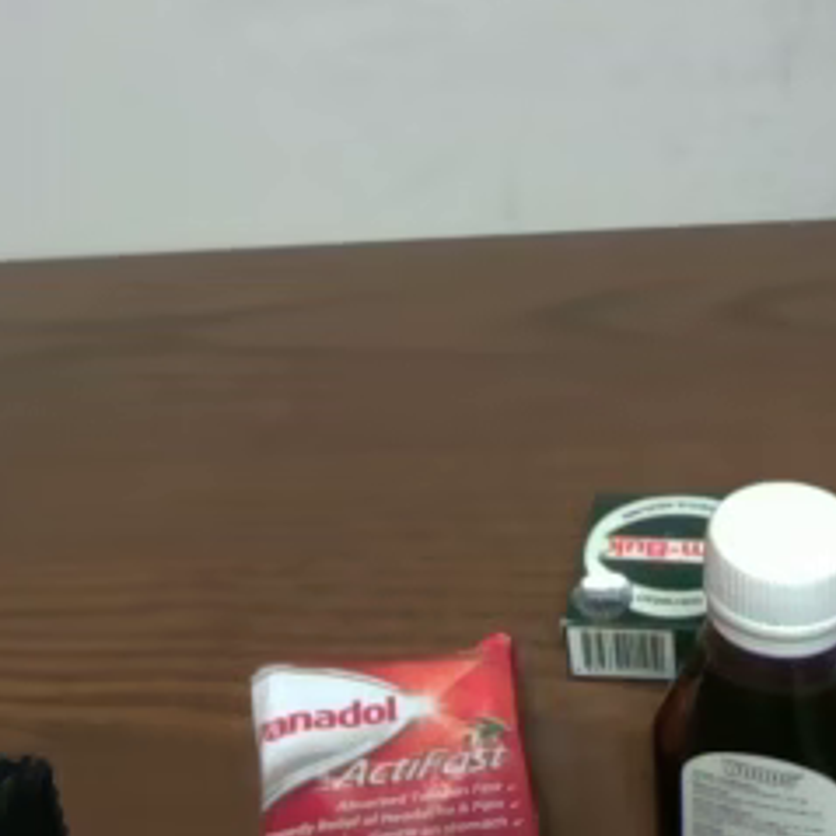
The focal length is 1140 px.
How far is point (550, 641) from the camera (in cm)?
35.1
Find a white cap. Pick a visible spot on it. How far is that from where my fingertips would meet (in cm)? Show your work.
Where the fingertips would meet: at (565, 805), depth ≈ 9.5 cm
White cap: at (785, 564), depth ≈ 20.7 cm
Ahead = object depth - fingertip depth = 20.7 - 9.5 = 11.2 cm
Right of the fingertips ≈ 3.9 cm
Down from the fingertips ≈ -0.4 cm
Distance = √(ahead² + right² + down²) = √(11.2² + 3.9² + (-0.4)²) = 11.9 cm
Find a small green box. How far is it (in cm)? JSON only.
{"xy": [652, 578], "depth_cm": 33.1}
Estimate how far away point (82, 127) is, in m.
0.596
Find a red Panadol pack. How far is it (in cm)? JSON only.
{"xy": [393, 820], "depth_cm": 25.1}
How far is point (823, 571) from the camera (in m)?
0.204
